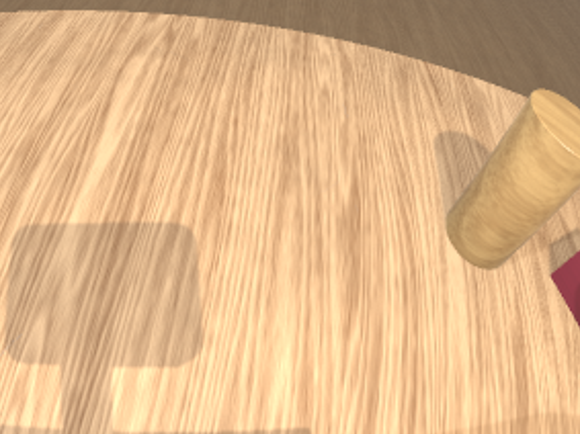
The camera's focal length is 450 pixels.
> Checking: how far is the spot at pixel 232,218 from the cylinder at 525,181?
I'd say 13.4 centimetres.
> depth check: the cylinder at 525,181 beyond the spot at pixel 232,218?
no
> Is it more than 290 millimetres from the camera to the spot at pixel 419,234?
no
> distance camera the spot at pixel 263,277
It's roughly 19.3 centimetres from the lens.
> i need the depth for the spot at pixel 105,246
It's 18.6 centimetres away.
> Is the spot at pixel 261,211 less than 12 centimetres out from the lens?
no
